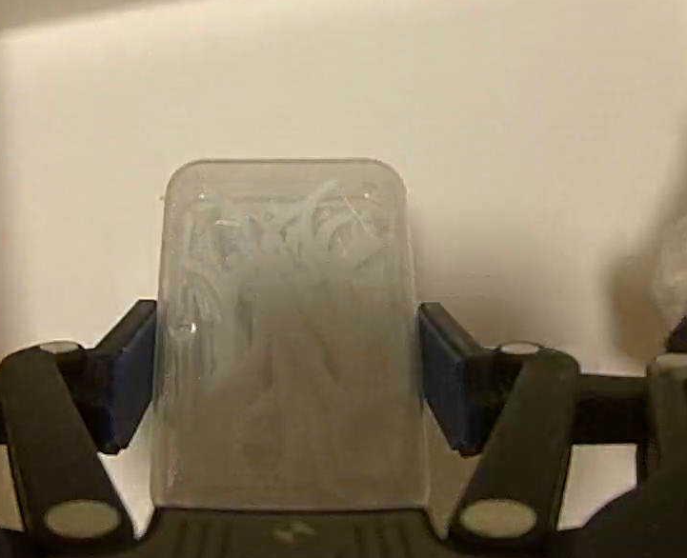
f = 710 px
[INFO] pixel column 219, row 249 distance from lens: 14.6 cm
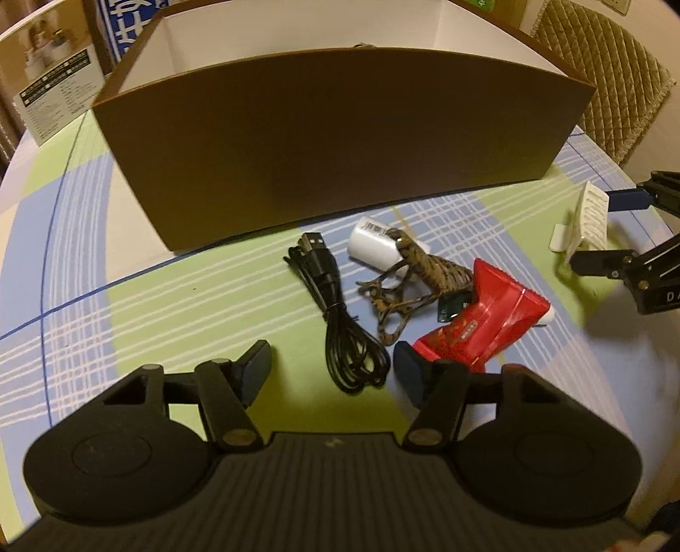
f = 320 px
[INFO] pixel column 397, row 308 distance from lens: 17.7 cm
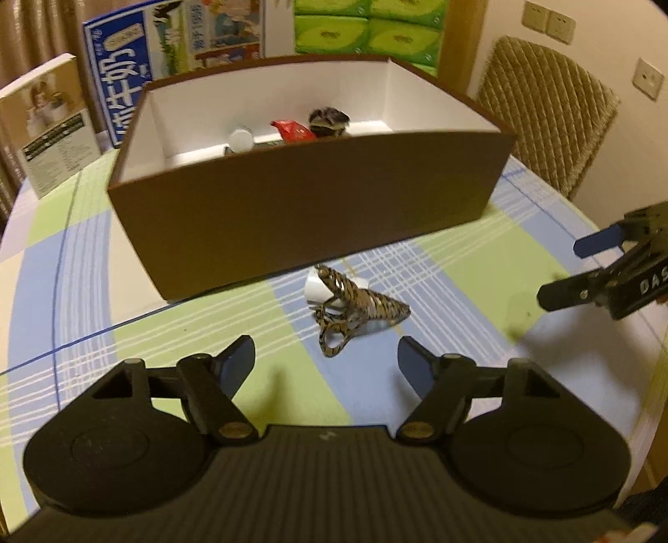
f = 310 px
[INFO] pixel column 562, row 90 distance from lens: 55.3 cm
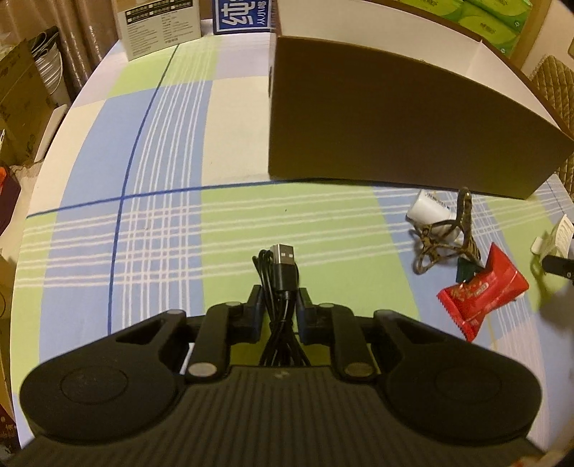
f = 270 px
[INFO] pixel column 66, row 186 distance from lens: 20.0 cm
